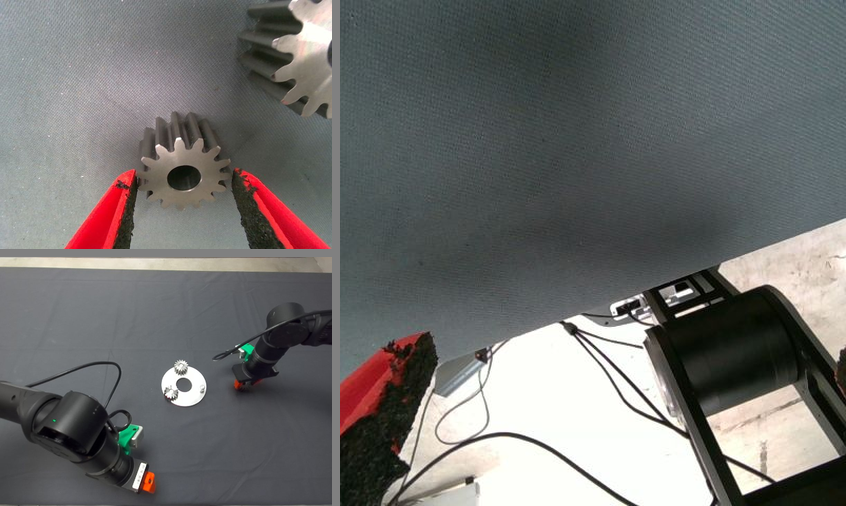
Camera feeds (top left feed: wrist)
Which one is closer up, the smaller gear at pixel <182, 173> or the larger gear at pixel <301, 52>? The larger gear.
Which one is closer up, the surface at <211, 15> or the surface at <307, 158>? The surface at <211, 15>.
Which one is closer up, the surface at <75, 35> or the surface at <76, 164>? The surface at <75, 35>.
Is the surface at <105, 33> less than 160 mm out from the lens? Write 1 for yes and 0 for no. 1
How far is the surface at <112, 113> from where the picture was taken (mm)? I'd estimate 97 mm.
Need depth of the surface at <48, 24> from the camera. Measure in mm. Approximately 78 mm.
